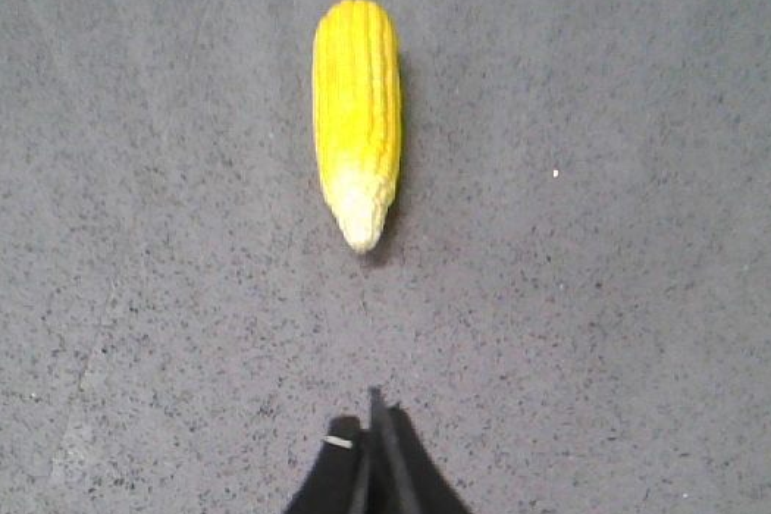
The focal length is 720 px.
[INFO] required fingertip move to reach the corn: left 0.007 metres, up 0.033 metres, forward 0.305 metres
